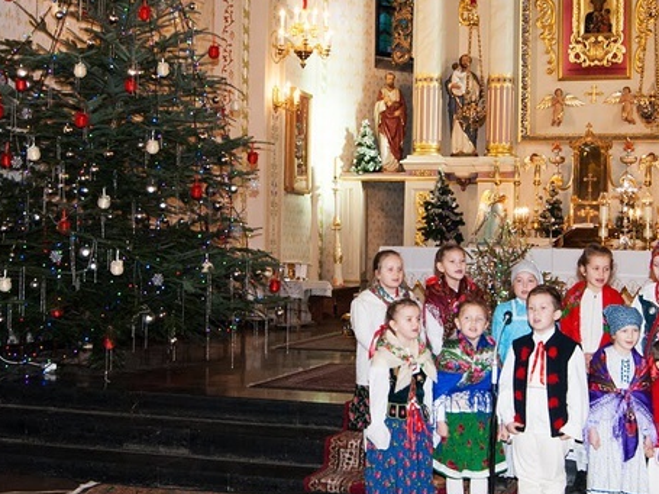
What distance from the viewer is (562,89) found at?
18.2 meters

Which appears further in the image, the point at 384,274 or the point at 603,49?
the point at 603,49

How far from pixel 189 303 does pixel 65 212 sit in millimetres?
1178

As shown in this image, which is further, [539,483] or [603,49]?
[603,49]

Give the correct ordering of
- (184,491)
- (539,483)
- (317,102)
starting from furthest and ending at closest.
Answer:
(317,102)
(184,491)
(539,483)

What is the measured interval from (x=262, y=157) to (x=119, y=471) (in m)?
8.48

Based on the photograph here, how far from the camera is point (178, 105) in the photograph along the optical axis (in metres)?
9.24

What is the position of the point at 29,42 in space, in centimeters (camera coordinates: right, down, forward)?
(-237, -161, 909)

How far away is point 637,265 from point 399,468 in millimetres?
6109

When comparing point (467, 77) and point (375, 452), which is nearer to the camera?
point (375, 452)

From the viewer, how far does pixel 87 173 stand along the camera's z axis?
897 cm

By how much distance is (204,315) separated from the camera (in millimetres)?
9096

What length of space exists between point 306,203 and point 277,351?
5860mm

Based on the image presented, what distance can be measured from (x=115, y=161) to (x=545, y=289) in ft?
13.6

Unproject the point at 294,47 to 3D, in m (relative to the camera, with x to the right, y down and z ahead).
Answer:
(-0.44, -2.52, 14.74)

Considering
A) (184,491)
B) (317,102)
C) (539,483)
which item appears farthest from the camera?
(317,102)

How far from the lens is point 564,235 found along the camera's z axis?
16.7 metres

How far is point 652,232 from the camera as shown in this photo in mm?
16186

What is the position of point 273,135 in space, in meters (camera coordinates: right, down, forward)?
(-0.76, -1.49, 15.62)

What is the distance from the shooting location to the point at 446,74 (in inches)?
733

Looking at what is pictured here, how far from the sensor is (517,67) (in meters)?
18.4

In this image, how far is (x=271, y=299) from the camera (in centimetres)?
951

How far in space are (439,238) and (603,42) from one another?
447 centimetres
